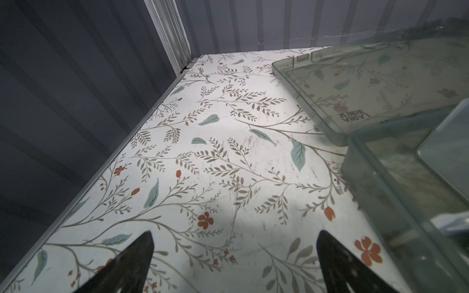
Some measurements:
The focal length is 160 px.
Please say if the lid @ [367, 83] is on the left or right of the tool. Tell me briefly.
Right.

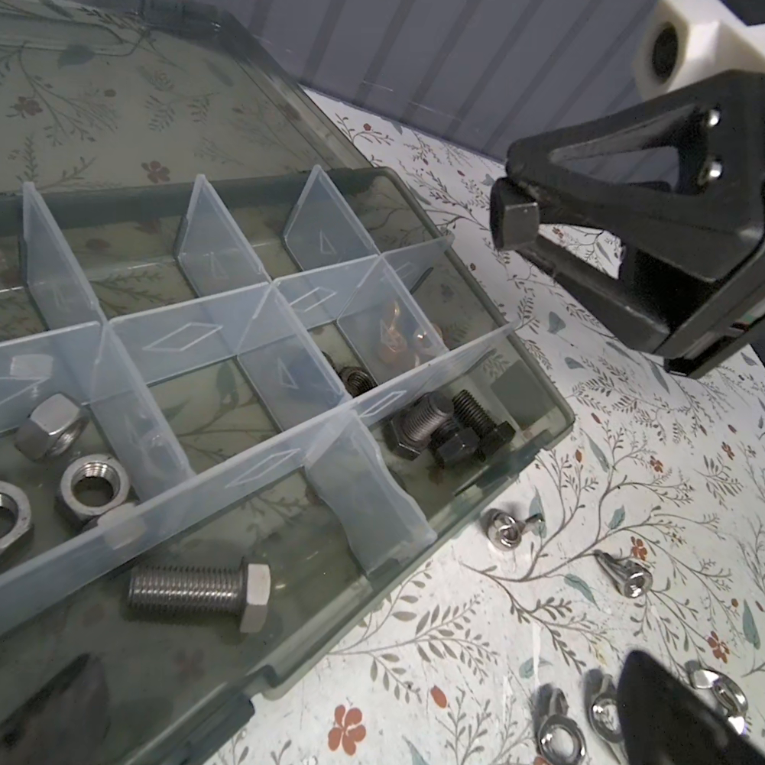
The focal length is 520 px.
Please say if the silver screw @ [200, 593] is on the left or right of the tool. Tell me briefly.
Left.

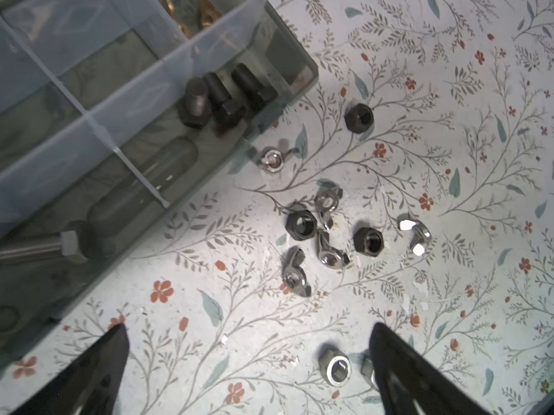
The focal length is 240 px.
Please say if the silver screw @ [44, 244] is on the left or right of the tool. Tell me briefly.
Left.

